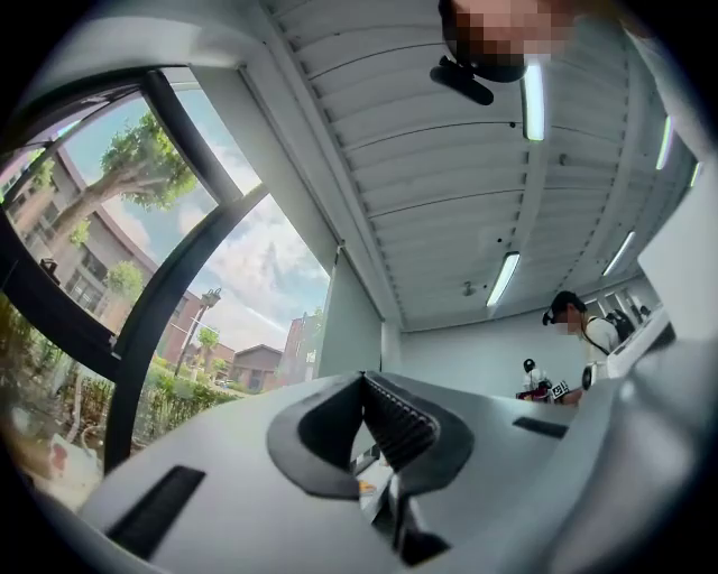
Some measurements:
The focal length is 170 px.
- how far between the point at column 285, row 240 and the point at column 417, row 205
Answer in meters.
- 1.384 m
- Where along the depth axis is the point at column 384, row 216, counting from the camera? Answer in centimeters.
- 176.5 cm
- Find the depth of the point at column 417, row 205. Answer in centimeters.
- 162.1 cm
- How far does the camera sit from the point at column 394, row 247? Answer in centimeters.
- 208.8 cm
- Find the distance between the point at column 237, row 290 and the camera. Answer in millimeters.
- 623 mm
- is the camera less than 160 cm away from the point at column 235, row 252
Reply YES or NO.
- YES
